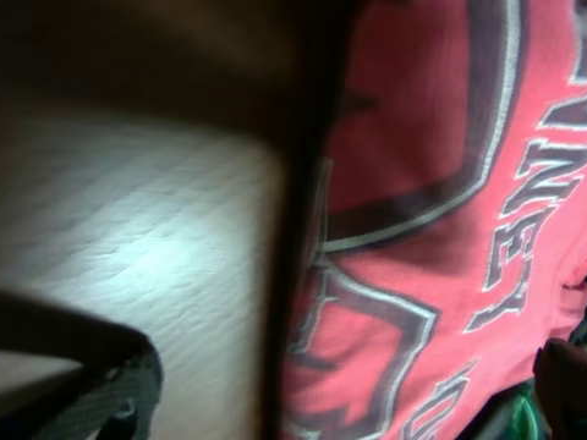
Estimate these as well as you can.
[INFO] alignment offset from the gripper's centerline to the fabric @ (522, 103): 0.036 meters right and 0.059 meters up
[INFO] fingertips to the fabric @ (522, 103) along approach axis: 0.010 meters
